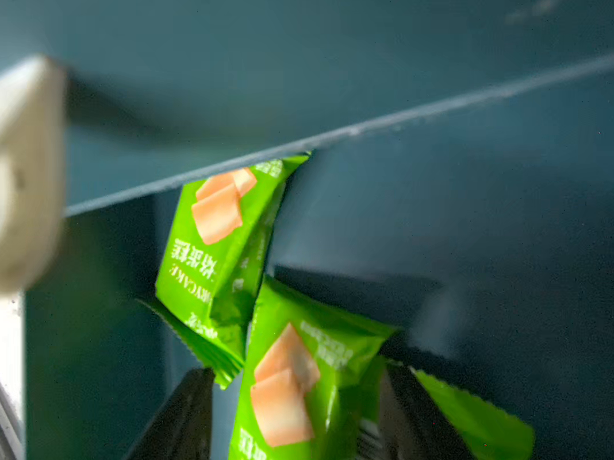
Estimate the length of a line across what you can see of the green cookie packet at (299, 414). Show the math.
Real span ≈ 3.2 cm
Endpoints: (239, 395), (355, 433)
Span in the image = √((355 − 239)² + (433 − 395)²) = 122 px
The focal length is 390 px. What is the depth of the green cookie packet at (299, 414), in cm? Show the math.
Distance from the camera = focal length × real span ÷ span in the image = 390 × 3.2 ÷ 122 = 10.2 cm
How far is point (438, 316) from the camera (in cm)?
10.9
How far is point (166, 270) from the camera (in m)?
0.14
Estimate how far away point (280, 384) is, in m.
0.10
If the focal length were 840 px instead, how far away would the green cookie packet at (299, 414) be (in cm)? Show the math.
Distance from the camera = focal length × real span ÷ span in the image = 840 × 3.2 ÷ 122 = 22.0 cm
